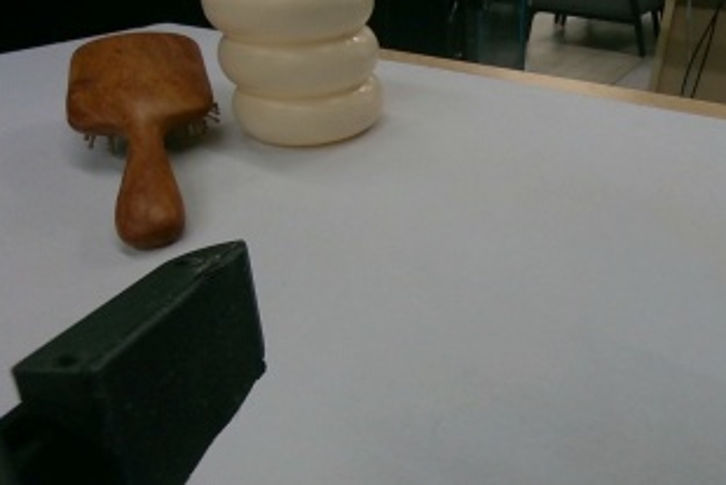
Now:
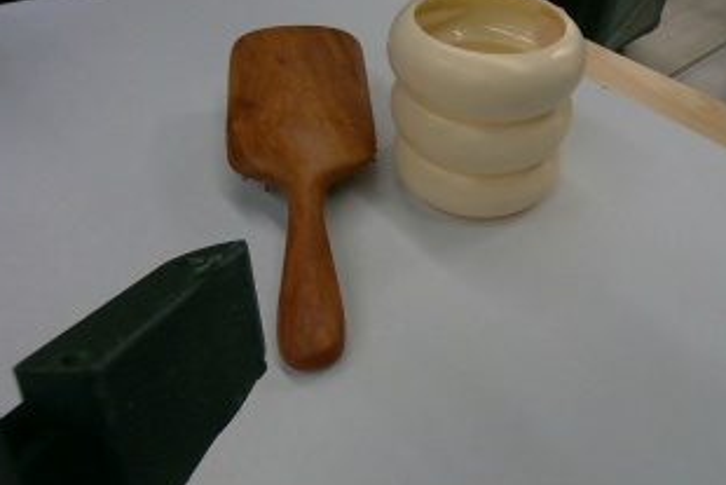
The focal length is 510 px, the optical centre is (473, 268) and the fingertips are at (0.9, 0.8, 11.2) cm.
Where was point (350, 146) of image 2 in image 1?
[186, 96]
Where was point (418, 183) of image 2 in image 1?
[258, 127]
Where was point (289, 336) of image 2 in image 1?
[125, 214]
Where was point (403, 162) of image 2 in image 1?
[243, 113]
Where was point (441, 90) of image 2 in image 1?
[253, 15]
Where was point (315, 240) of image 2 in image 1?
[153, 156]
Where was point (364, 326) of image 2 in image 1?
[209, 216]
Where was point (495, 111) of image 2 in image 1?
[305, 28]
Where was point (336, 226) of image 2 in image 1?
[182, 167]
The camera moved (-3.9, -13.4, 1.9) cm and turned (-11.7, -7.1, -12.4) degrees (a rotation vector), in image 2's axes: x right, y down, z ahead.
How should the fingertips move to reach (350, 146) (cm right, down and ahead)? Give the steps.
Match in image 1: (186, 96)
Lens distortion: small
With the camera's turn undone = (186, 96) rotated by (11.7, 7.1, 12.4) degrees = (295, -72)
Parallax in y = -72 - 146 = -218 px
Pixels from centre = -72 - 268 = -340 px
Depth = (focal length * move down - pixels from centre * move ahead) / parallax = (510 * (-13.4) - (-340) * 1.9) / (-218) = (-6834 - (-646)) / (-218) = -6188 / (-218) = 28.4 cm
Right of the camera = (x - centre x) * depth / focal length = (350 - 473) * 28.4 / 510 = -6.8 cm
Down from the camera = (y - centre y) * depth / focal length = (146 - 268) * 28.4 / 510 = -6.8 cm
From the fingertips = (right, down, depth) - fingertips = (-6.8, -6.8, 28.4) - (0.9, 0.8, 11.2) = (-7.7, -7.6, 17.2) cm
Would the fingertips close on that exact spot? no
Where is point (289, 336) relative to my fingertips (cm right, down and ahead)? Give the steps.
Match in image 1: (125, 214)
Lens distortion: small
With the camera's turn undone = (125, 214) rotated by (11.7, 7.1, 12.4) degrees = (224, 46)
Parallax in y = 46 - 336 = -290 px
Pixels from centre = 46 - 268 = -222 px
Depth = (focal length * move down - pixels from centre * move ahead) / parallax = (510 * (-13.4) - (-222) * 1.9) / (-290) = (-6834 - (-421.8)) / (-290) = -6412.2 / (-290) = 22.1 cm
Right of the camera = (x - centre x) * depth / focal length = (289 - 473) * 22.1 / 510 = -8.0 cm
Down from the camera = (y - centre y) * depth / focal length = (336 - 268) * 22.1 / 510 = 2.9 cm
From the fingertips = (right, down, depth) - fingertips = (-8.0, 2.9, 22.1) - (0.9, 0.8, 11.2) = (-8.9, 2.1, 10.9) cm
Would the fingertips close on that exact spot? no
